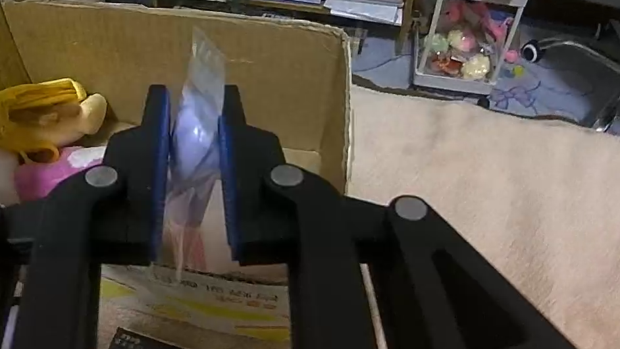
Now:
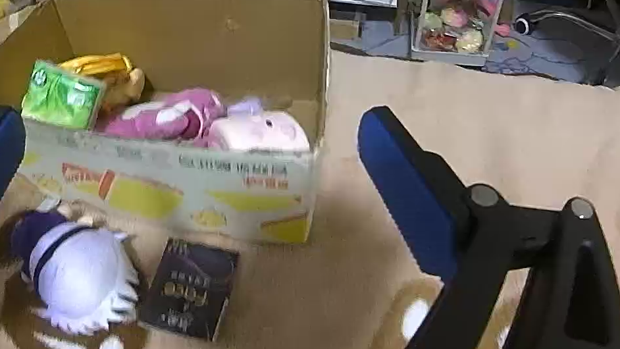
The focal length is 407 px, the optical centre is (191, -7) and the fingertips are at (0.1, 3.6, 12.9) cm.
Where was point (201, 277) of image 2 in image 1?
out of view
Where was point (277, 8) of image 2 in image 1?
[281, 39]
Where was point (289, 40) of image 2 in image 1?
[293, 77]
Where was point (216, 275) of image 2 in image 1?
out of view
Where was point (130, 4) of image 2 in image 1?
[96, 18]
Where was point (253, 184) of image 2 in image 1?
[228, 301]
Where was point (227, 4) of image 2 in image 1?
[215, 26]
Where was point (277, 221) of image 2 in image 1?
[256, 327]
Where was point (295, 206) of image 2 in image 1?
[282, 320]
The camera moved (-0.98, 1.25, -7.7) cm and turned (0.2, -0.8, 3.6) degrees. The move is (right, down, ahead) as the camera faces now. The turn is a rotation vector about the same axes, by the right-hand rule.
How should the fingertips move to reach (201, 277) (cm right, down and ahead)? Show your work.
Same point in image 1: out of view, so can't triangulate
Estimated depth: about 20.2 cm
Right of the camera: about 0.6 cm
Down from the camera: about 17.1 cm
From the fingertips = (right, down, depth) - fingertips = (0.6, 17.1, 20.2) - (0.1, 3.6, 12.9) = (0.5, 13.5, 7.3) cm
Would closing now pinch that exact spot? no
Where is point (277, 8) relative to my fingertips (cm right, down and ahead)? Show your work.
Same point in image 1: (281, 39)
Lens distortion: small
Without the rotation = (281, 39) rotated by (-0.2, 0.8, -3.6) degrees = (290, 35)
Disparity in y = 35 - 8 = 27 px
Pixels from centre = 35 - (-7) = 42 px
Depth = (focal length * move down - pixels from centre * move ahead) / disparity = (407 * 1.25 - 42 * (-7.7)) / 27 = (508.75 - (-323.4)) / 27 = 832.15 / 27 = 30.8 cm
Right of the camera = (x - centre x) * depth / focal length = (277 - 191) * 30.8 / 407 = 6.5 cm
Down from the camera = (y - centre y) * depth / focal length = (8 - (-7)) * 30.8 / 407 = 1.1 cm
From the fingertips = (right, down, depth) - fingertips = (6.5, 1.1, 30.8) - (0.1, 3.6, 12.9) = (6.4, -2.5, 17.9) cm
Would closing now pinch that exact spot? no
